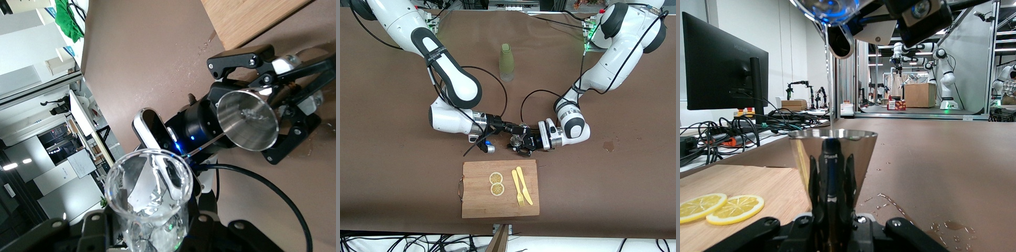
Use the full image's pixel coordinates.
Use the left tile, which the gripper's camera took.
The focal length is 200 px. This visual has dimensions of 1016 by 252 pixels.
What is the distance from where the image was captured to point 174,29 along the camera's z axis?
35.4 cm

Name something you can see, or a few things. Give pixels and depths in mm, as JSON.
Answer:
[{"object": "jigger", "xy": [248, 120], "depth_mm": 178}, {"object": "cup", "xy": [147, 189], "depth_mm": 154}]

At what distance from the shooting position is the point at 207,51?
316mm

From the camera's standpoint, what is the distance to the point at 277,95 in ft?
0.508

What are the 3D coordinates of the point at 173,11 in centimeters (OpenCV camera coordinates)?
(0.7, -19.1, 33.5)

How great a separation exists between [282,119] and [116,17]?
48.7 centimetres

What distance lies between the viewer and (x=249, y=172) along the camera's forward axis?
242 mm

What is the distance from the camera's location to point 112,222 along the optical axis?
0.123 meters

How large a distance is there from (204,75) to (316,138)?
18.8cm

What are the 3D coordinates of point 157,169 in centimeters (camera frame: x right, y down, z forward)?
(-0.9, 3.3, 15.7)

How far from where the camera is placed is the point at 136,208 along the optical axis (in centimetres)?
14.9

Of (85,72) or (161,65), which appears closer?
(161,65)

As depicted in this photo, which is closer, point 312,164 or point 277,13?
point 277,13

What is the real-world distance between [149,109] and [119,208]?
13.3 centimetres

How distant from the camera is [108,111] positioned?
3.529 ft

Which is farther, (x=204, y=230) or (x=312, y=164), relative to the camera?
(x=312, y=164)

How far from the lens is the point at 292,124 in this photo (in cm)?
17.3
